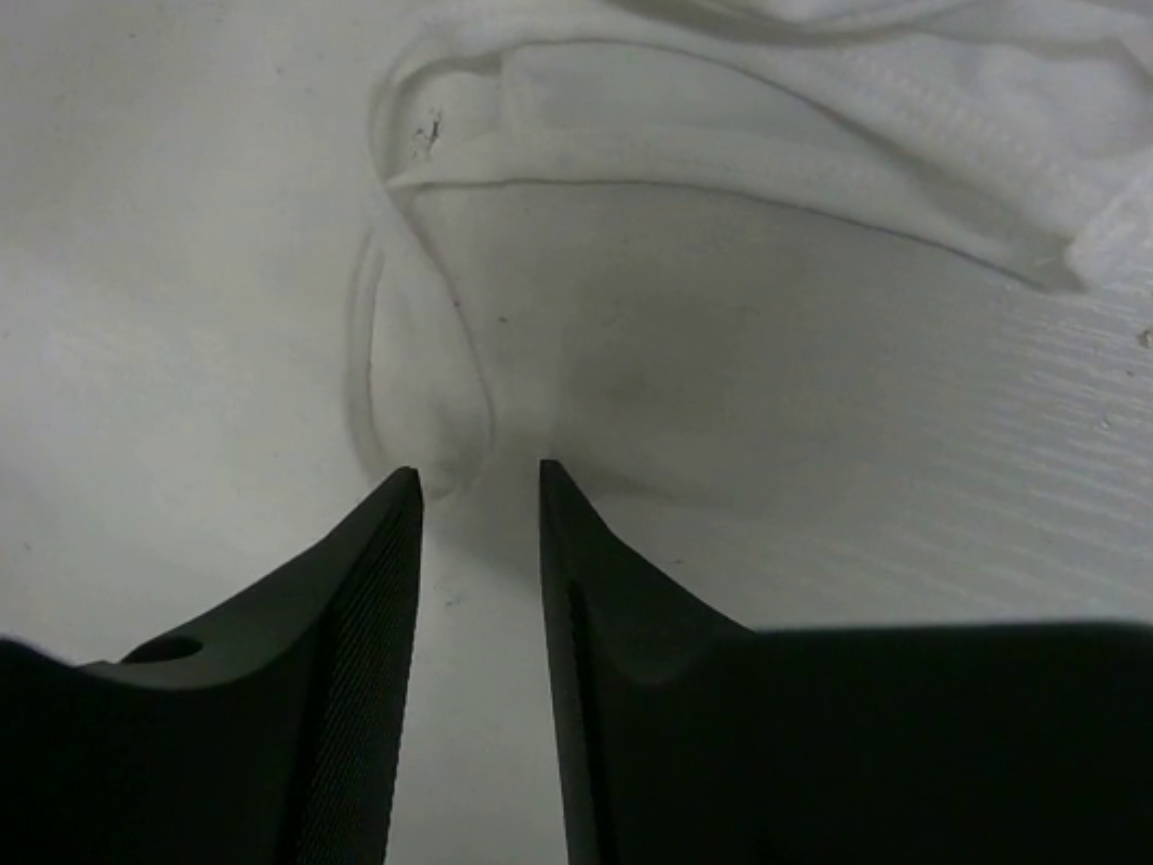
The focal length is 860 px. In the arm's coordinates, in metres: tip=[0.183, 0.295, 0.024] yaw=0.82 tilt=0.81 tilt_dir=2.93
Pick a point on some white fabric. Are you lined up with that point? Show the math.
White fabric: pixel (933, 44)
Spot straight below the gripper: (502, 468)
Error right in the picture ≈ 0.067 m
Error up in the picture ≈ 0.068 m
Picture right, in the arm's axes = (cos(yaw), sin(yaw)) = (cos(0.82), sin(0.82)) = (0.682, 0.731)
Picture up, in the arm's axes = (-sin(yaw), cos(yaw)) = (-0.731, 0.682)
Move = error right × picture right + error up × picture up = 0.067 × (0.682, 0.731) + 0.068 × (-0.731, 0.682) = (-0.004, 0.095) m
Goal = tip + move = (0.183, 0.295) + (-0.004, 0.095) = (0.179, 0.390) m
Length of the move = √((-0.004)² + 0.095²) = 0.095 m
Lined up (within 0.02 m)? 0.095 ≥ 0.02, so no
